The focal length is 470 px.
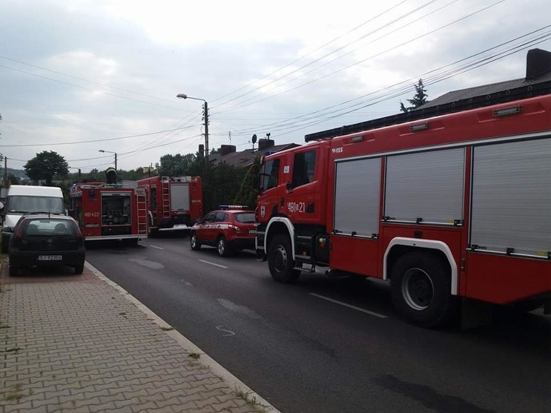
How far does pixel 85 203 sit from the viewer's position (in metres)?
18.6

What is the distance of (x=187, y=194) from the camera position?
25.6 meters

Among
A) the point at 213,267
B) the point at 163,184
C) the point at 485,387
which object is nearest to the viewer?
the point at 485,387

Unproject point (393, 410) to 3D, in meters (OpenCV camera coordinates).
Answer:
(1.05, 1.83, 4.18)

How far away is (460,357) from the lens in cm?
559

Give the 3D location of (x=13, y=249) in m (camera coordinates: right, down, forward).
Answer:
(-5.89, 0.98, 10.53)

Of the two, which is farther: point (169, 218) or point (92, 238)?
point (169, 218)

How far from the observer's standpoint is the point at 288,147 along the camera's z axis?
11.9m

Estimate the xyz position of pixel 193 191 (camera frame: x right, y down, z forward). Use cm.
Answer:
(-449, -82, 2569)

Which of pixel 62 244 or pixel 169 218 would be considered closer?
pixel 62 244

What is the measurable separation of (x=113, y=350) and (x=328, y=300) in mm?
4595

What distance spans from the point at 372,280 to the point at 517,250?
568cm

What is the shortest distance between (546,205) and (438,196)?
1.51 metres

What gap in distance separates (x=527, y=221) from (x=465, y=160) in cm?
116

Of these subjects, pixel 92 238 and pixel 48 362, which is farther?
pixel 92 238

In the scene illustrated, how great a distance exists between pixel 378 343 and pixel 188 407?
3.09 m

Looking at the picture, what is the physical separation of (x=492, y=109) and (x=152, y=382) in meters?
5.10

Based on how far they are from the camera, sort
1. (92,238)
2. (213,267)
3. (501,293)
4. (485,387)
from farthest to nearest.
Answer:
(92,238) > (213,267) > (501,293) > (485,387)

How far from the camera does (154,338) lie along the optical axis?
583cm

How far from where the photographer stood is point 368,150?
7.90 meters

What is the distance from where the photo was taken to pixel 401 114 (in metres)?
7.75

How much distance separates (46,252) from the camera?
10727 millimetres

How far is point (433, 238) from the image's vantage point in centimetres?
658
